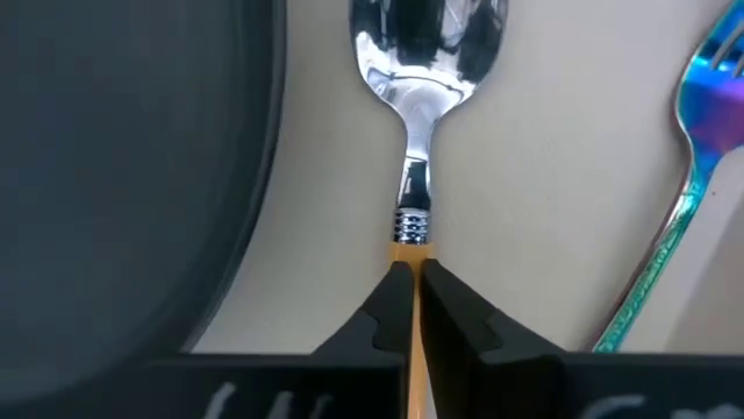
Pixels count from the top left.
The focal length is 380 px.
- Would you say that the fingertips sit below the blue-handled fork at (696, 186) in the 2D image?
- yes
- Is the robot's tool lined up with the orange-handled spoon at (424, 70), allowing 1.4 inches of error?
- no
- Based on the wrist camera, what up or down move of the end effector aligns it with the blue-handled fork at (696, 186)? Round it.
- up by 1 inch
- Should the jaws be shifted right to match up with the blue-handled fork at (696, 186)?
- yes
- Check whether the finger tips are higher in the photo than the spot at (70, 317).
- yes
